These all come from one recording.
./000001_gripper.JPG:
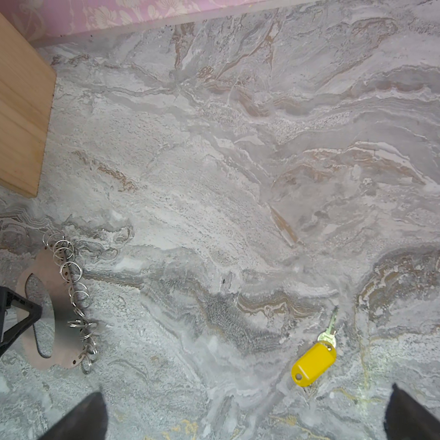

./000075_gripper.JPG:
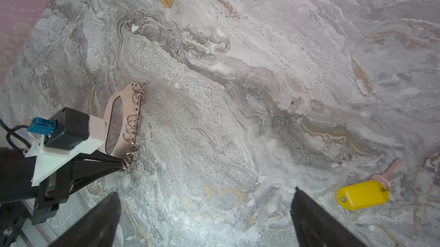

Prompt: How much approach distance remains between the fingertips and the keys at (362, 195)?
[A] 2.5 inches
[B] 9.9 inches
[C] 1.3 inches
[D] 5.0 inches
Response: A

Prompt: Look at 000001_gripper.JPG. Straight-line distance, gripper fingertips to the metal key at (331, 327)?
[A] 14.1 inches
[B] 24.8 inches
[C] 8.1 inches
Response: C

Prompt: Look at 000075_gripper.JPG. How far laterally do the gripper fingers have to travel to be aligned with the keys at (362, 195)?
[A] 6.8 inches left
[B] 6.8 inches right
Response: B

